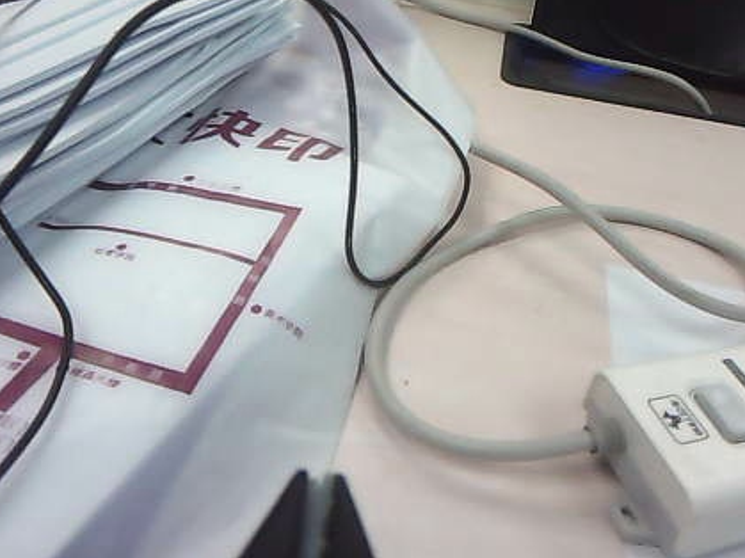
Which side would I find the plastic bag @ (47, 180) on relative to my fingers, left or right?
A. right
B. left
B
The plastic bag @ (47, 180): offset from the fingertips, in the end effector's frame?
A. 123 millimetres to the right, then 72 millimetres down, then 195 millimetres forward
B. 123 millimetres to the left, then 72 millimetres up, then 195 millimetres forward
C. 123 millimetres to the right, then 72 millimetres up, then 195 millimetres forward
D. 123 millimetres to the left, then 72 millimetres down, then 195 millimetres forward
D
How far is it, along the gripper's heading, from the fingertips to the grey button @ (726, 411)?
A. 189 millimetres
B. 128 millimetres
B
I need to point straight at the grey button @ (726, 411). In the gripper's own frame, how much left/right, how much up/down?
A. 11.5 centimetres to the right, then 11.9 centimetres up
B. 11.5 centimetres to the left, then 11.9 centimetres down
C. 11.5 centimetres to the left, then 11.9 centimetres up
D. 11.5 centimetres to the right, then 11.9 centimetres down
D
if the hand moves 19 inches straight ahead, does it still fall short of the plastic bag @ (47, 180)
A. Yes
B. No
B
